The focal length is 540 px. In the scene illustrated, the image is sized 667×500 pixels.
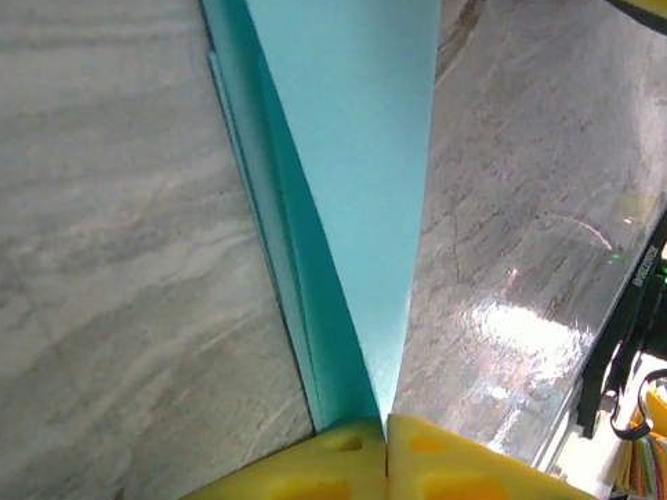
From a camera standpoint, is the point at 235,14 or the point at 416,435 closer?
the point at 235,14

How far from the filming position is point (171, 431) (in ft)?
0.203

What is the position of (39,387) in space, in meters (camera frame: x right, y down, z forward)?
(-0.025, 0.012, 0.049)

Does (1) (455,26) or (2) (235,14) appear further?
(1) (455,26)

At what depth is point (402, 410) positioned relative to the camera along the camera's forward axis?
0.359ft

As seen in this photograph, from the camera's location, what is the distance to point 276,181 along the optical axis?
6.3 cm

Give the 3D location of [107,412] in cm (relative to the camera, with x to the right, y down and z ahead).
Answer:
(-2.2, 1.6, 5.5)

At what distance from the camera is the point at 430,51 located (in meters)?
0.078

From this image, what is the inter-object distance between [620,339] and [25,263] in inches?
12.73

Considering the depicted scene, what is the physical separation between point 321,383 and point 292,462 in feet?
0.039

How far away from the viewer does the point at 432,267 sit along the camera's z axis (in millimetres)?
102

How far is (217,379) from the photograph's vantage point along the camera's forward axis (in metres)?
0.065

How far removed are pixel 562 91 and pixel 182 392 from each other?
11.7cm

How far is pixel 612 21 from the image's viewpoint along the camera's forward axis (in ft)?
0.485

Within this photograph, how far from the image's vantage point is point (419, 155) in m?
0.082

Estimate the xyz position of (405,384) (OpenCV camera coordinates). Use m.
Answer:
(0.014, 0.027, 0.107)

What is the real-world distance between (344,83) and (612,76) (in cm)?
13.7

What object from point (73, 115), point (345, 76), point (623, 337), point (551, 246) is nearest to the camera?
point (73, 115)

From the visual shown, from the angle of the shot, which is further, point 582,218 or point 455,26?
point 582,218

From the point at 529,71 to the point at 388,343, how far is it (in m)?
0.066

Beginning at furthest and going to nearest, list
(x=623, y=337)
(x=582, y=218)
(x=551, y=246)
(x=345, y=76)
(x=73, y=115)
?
1. (x=623, y=337)
2. (x=582, y=218)
3. (x=551, y=246)
4. (x=345, y=76)
5. (x=73, y=115)

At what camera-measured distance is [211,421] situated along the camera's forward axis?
0.067 m

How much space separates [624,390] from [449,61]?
0.303 metres
